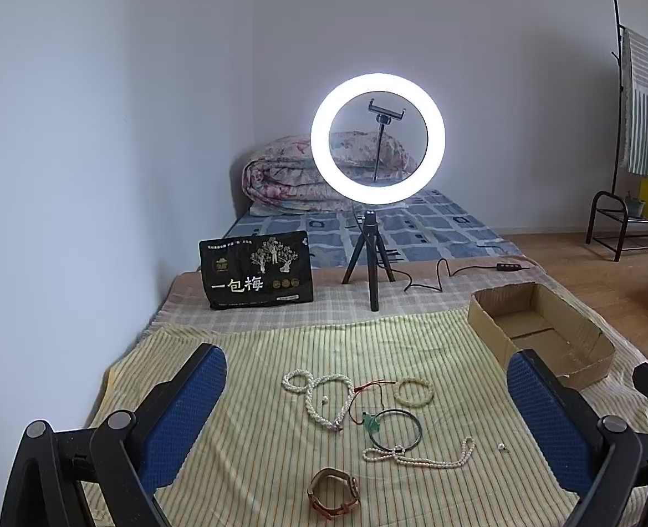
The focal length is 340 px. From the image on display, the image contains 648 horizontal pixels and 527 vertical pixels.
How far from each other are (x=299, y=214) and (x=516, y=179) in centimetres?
142.0

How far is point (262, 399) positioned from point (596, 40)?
275.0 cm

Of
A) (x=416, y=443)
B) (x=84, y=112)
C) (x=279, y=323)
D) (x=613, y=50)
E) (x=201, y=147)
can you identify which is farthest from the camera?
(x=613, y=50)

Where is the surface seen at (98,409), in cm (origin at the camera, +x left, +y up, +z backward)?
(37.7, -23.8, -43.5)

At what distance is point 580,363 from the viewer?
437mm

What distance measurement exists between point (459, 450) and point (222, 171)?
121.9cm

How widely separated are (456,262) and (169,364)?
28.87 inches

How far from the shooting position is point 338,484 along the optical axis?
338 millimetres

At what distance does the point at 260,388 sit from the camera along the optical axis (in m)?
0.494

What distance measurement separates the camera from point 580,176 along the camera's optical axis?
1810 millimetres

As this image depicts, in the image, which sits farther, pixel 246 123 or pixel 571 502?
pixel 246 123

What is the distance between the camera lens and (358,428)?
415 millimetres

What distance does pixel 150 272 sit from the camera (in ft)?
2.294

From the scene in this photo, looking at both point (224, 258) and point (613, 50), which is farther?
point (613, 50)

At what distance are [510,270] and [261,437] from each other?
72.5cm

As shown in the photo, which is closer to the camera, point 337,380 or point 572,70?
point 337,380

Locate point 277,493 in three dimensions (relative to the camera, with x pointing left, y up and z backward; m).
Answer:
(0.061, -0.265, -0.327)

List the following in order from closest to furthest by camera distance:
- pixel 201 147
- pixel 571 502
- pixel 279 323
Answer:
pixel 571 502 < pixel 279 323 < pixel 201 147

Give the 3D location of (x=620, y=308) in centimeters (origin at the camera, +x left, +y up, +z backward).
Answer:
(-129.1, -21.5, -107.4)

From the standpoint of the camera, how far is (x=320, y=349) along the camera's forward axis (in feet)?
1.892

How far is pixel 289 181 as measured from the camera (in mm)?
1387

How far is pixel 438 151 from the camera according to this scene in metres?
0.612

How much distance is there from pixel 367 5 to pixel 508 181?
1.369 m
